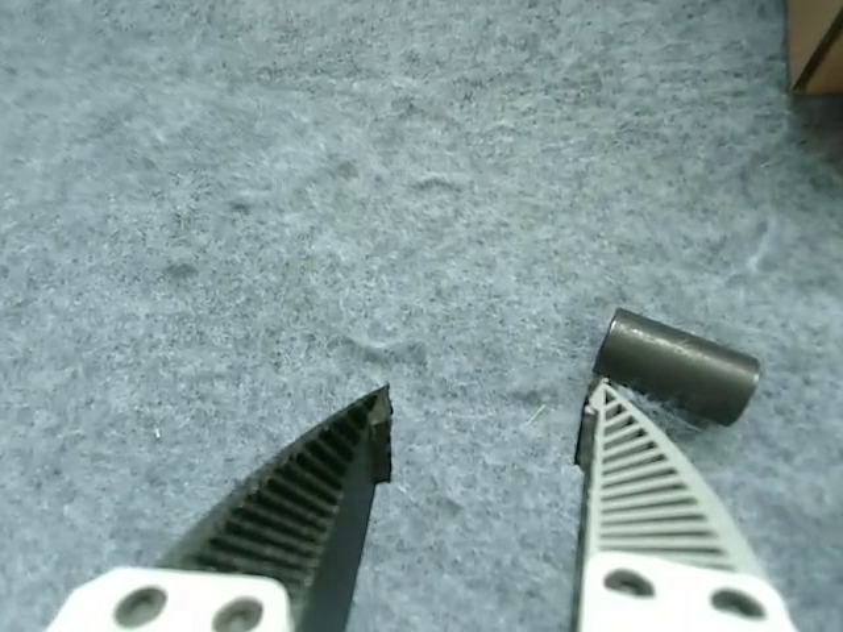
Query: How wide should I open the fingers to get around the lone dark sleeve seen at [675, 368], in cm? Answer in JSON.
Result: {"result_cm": 1.7}
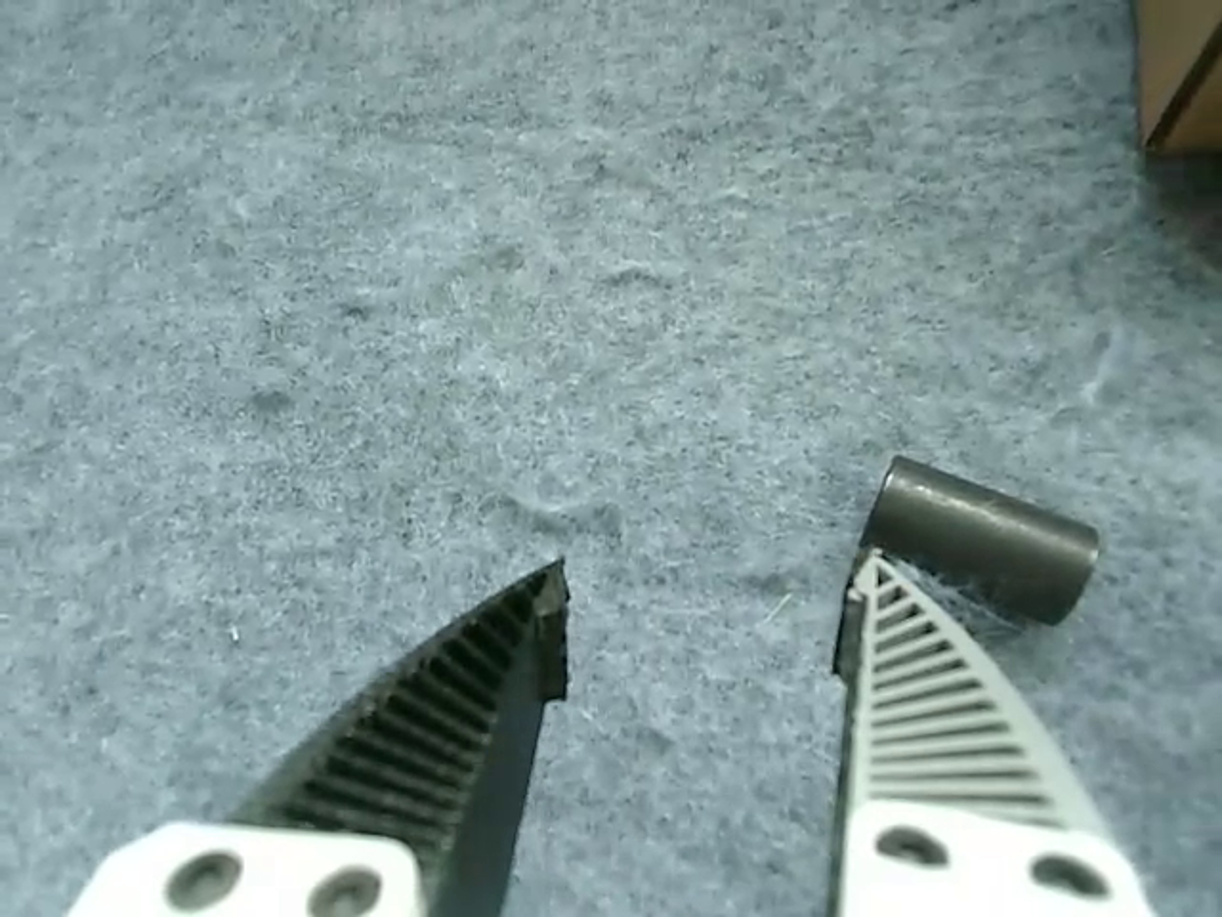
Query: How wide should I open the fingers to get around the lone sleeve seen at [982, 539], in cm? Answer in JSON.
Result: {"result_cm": 1.8}
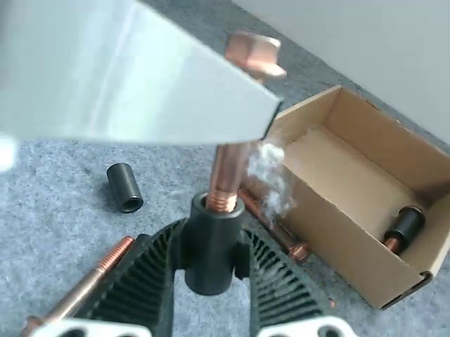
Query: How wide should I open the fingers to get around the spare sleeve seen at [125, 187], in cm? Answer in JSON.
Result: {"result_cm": 1.8}
